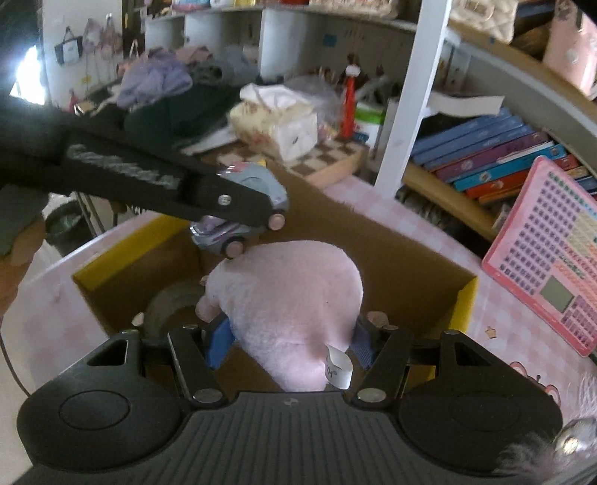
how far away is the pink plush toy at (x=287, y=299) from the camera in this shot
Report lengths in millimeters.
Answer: About 113mm
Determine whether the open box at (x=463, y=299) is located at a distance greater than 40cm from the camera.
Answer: Nope
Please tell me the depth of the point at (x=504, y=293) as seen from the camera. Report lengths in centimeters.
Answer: About 34.1cm
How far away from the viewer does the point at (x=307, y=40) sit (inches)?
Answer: About 25.0in
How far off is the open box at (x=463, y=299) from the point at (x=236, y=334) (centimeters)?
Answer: About 18.3cm
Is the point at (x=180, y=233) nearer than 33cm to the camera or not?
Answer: Yep
